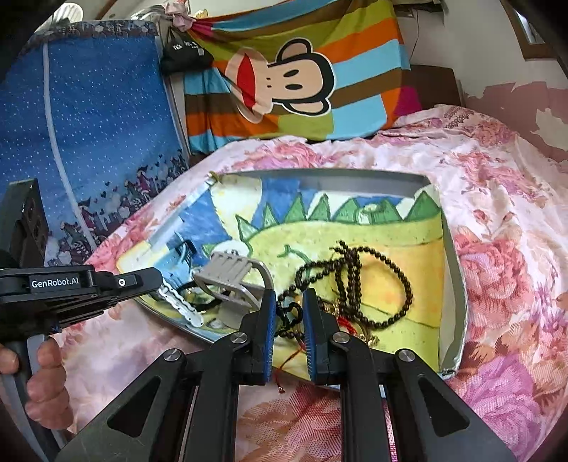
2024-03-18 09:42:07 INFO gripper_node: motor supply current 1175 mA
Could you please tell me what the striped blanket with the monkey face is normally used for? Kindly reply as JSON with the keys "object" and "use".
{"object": "striped monkey-print blanket", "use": "keeping a person warm, for example in bed"}
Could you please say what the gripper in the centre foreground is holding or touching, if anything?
Possibly a thin dark strand; it's hard to tell.
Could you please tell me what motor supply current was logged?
The logged motor supply current was 1175 mA.
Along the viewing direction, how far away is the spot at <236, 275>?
Looks like 15.0 centimetres.
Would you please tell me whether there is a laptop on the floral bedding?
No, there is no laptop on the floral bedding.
